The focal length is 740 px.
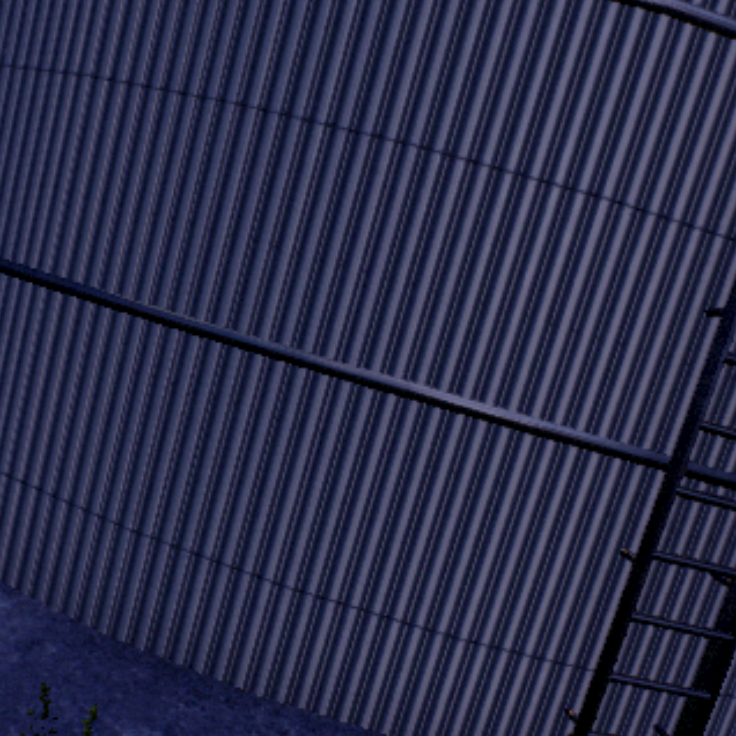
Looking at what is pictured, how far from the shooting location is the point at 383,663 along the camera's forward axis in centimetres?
584

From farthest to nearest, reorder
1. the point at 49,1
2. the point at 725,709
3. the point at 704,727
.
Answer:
the point at 49,1 > the point at 725,709 > the point at 704,727

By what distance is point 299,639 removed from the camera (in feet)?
19.3

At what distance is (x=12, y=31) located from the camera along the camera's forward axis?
7.04m

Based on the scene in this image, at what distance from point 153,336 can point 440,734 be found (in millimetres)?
4055

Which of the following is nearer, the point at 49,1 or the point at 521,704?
the point at 521,704

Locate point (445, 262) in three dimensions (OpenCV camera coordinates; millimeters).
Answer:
(576, -760, 5707)

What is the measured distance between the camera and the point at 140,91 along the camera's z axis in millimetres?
6292

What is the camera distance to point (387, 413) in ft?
18.9

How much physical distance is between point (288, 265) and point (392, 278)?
0.83 m

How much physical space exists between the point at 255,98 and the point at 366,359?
2.19 metres

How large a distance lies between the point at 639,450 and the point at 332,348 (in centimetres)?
253

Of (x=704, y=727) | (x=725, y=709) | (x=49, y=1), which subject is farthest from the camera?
(x=49, y=1)

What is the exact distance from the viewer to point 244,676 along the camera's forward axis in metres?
5.93

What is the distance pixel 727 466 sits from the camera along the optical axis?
5929 millimetres

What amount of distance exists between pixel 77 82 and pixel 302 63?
2.09 meters

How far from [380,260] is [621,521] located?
110 inches

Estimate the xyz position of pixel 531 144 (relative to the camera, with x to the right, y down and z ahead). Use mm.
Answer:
(1186, -1597, 5648)

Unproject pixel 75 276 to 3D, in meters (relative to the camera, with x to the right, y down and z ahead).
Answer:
(-2.54, -0.76, 6.45)

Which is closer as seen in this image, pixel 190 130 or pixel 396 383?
pixel 396 383

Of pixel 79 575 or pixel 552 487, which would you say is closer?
pixel 552 487

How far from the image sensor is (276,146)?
591 centimetres

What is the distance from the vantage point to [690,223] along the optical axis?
18.7 feet
